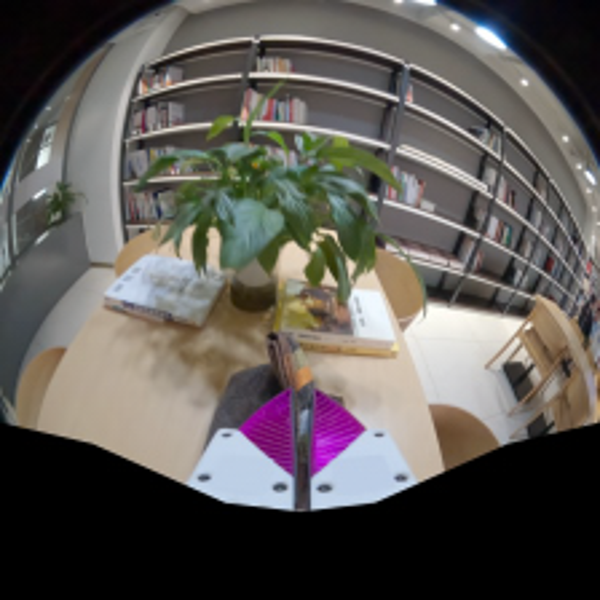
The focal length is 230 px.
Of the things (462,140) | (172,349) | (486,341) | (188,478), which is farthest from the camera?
(486,341)

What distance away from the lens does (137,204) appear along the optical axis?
1.612 m

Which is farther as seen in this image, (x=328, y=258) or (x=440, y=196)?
(x=440, y=196)

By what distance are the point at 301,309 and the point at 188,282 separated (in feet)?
0.782

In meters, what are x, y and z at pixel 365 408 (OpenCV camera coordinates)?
(0.097, 0.164, 0.315)

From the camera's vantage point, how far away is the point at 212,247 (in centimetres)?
66.0

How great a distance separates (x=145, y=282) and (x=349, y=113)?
1792 millimetres

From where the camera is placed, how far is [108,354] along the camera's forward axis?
296 millimetres

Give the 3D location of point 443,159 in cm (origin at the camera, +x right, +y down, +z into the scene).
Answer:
(122.1, -119.7, 144.3)

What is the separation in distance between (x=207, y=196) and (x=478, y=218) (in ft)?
7.679

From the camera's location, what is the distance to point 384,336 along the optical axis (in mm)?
395

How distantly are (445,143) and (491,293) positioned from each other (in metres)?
2.007

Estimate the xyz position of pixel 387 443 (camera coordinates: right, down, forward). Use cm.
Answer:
(3.8, 6.3, 8.4)

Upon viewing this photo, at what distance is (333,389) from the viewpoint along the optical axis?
0.337 metres

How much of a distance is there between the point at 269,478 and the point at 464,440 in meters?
0.464

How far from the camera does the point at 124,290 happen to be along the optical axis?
0.386 m

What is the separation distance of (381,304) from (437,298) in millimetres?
2030

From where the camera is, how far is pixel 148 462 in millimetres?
187

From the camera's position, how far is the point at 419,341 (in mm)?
1580

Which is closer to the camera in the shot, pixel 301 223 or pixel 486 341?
pixel 301 223

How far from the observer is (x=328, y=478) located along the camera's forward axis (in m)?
0.066

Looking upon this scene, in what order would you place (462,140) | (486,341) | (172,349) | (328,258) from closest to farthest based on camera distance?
(328,258)
(172,349)
(462,140)
(486,341)

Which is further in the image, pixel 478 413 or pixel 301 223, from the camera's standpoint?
pixel 478 413
